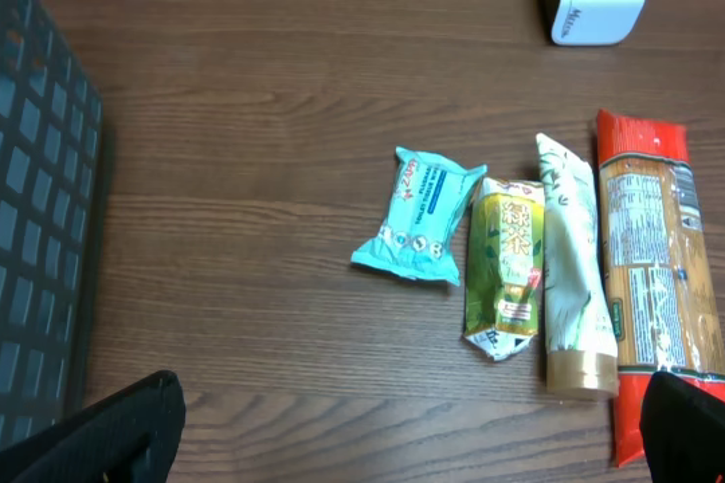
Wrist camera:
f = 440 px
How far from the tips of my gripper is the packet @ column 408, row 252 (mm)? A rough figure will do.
248 mm.
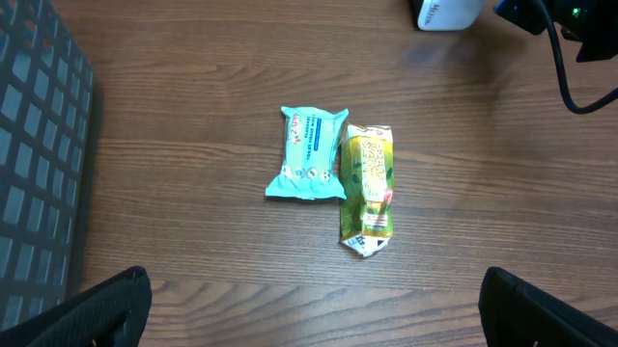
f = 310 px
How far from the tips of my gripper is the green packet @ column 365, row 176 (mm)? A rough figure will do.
234 mm.
